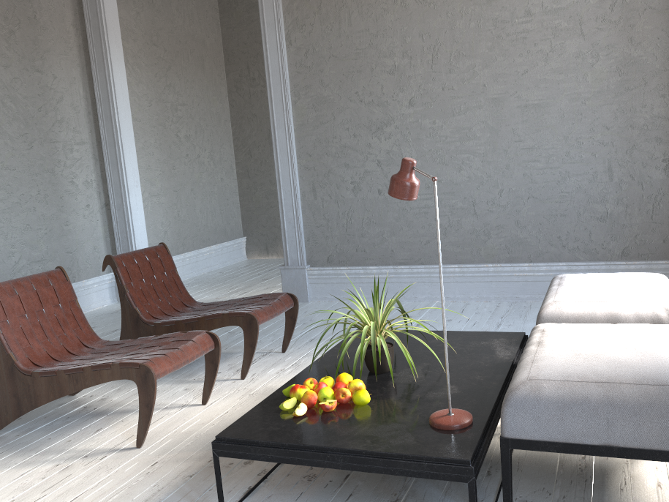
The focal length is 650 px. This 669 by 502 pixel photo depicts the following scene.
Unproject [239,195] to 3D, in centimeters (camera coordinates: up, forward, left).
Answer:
(71, 827, 121)

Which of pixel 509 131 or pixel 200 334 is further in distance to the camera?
pixel 509 131

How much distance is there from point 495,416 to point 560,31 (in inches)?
127

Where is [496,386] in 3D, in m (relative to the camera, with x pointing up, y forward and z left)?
(-0.49, 2.30, -0.58)

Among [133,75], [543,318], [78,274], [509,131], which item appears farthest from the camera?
[133,75]

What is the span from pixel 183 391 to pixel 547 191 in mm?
2821

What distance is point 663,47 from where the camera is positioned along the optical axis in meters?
4.15

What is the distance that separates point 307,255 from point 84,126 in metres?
2.39

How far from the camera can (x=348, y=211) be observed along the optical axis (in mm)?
5184

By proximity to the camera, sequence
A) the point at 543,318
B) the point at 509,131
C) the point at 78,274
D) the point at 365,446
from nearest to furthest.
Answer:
the point at 365,446
the point at 543,318
the point at 509,131
the point at 78,274

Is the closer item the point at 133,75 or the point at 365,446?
the point at 365,446

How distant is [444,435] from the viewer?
6.36ft

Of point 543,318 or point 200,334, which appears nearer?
point 543,318

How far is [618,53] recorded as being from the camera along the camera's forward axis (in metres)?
4.26

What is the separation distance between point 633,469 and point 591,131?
110 inches

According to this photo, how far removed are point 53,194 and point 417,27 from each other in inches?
130

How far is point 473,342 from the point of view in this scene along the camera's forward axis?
9.35 feet

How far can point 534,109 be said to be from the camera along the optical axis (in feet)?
14.8

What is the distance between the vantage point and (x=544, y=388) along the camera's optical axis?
5.98 ft

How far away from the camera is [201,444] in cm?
276

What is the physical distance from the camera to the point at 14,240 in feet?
17.1

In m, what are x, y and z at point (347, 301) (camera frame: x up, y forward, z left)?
(-0.41, 5.28, -0.11)

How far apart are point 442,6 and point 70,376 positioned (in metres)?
3.50
